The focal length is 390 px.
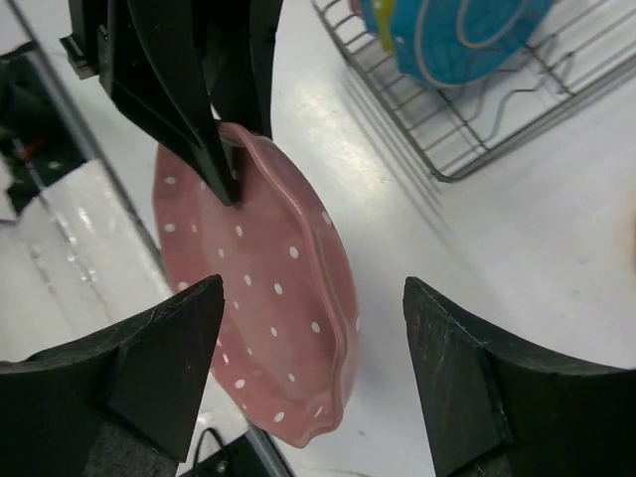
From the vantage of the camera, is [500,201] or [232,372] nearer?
[232,372]

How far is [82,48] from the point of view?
17.1 cm

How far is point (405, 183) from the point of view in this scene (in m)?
0.461

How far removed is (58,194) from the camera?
1.723 ft

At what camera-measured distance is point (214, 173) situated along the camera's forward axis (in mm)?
192

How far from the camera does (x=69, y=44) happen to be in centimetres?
17.4

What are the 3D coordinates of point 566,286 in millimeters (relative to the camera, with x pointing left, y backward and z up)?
(-262, -422, -55)

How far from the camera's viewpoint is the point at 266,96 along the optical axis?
0.190 m

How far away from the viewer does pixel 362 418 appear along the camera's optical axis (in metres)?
0.439

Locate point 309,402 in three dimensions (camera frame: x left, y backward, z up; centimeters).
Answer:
(0.9, -20.7, -8.8)

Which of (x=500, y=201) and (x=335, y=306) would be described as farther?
(x=500, y=201)

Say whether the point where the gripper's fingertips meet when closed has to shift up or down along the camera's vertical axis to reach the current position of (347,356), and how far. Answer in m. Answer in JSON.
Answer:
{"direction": "down", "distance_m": 0.032}

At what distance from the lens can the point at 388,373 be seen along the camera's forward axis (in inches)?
17.33

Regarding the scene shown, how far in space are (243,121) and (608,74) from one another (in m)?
0.448

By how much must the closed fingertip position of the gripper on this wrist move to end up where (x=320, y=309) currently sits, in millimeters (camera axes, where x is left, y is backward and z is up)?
(-3, -40, -17)

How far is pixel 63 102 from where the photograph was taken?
1.771 feet

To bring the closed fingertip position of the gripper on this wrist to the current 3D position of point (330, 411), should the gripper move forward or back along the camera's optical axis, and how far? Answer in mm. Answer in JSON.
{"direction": "forward", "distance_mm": 34}

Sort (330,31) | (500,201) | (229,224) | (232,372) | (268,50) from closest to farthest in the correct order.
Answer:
(268,50) < (229,224) < (232,372) < (500,201) < (330,31)

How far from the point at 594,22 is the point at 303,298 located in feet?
1.596

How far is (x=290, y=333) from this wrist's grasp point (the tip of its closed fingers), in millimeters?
75

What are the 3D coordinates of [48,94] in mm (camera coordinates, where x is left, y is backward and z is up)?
(390, -543, 199)

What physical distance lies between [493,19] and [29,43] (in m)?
0.629

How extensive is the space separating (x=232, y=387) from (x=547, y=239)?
1.199 feet

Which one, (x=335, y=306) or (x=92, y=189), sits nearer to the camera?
(x=335, y=306)

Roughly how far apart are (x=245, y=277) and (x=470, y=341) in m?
0.170

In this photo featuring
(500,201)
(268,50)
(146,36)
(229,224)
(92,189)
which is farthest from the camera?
(92,189)

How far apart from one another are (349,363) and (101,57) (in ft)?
0.561
